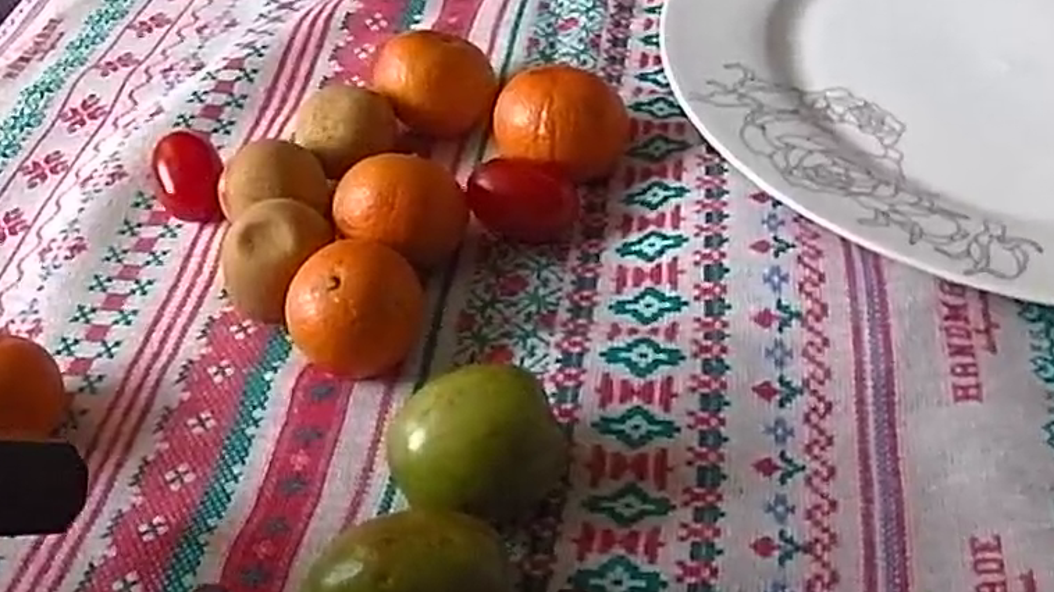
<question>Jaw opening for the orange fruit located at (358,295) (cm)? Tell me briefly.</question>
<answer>My estimate is 3.0cm.</answer>
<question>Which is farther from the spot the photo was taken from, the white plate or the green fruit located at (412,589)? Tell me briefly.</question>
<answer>That would be the white plate.</answer>
